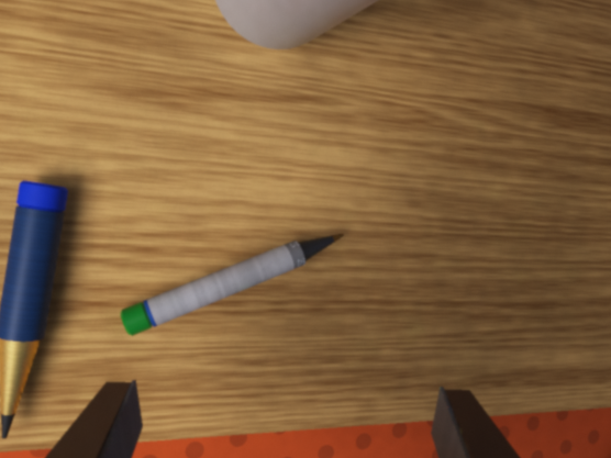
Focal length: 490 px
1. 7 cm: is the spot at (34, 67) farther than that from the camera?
yes
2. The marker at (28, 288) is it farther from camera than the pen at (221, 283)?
no
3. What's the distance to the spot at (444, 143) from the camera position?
approx. 21.8 cm
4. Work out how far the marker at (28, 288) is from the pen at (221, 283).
approx. 6.4 cm
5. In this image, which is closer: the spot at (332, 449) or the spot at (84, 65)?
the spot at (84, 65)
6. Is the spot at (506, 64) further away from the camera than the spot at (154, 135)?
yes
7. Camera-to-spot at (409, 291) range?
approx. 21.6 cm
